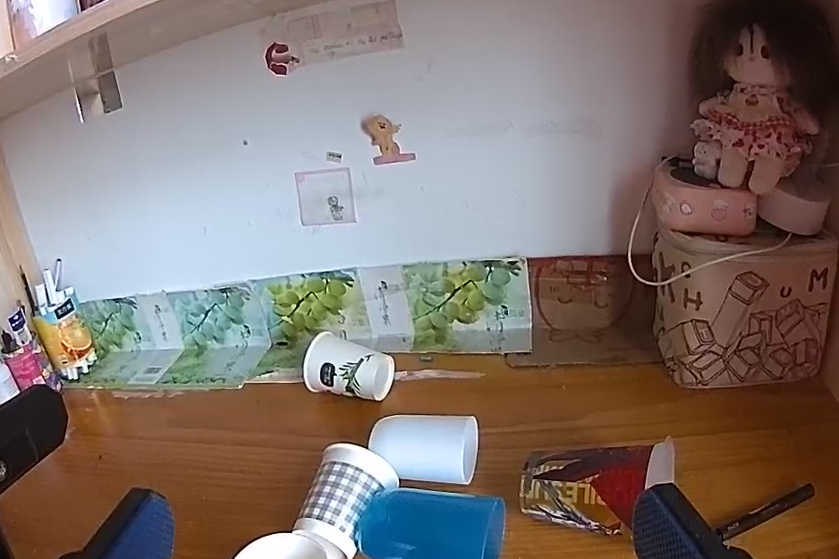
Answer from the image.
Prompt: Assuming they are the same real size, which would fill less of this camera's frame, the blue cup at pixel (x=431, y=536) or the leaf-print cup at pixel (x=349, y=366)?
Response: the leaf-print cup

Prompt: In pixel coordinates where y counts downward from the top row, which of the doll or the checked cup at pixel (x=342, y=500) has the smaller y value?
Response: the doll

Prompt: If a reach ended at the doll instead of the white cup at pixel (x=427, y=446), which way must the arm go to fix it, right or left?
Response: left

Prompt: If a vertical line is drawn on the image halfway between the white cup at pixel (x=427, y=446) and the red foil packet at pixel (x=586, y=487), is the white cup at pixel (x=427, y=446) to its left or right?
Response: left

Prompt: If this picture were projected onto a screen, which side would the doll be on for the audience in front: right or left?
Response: right

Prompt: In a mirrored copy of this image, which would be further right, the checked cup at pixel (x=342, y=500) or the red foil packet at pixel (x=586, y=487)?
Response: the checked cup

